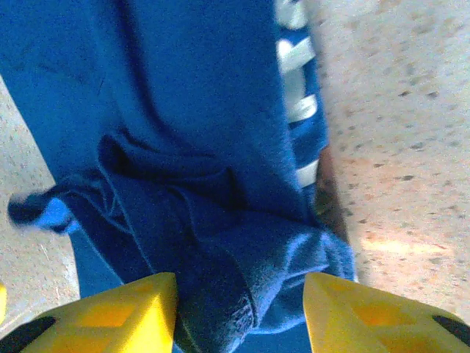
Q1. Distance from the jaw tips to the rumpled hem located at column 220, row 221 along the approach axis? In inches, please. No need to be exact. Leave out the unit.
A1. 1

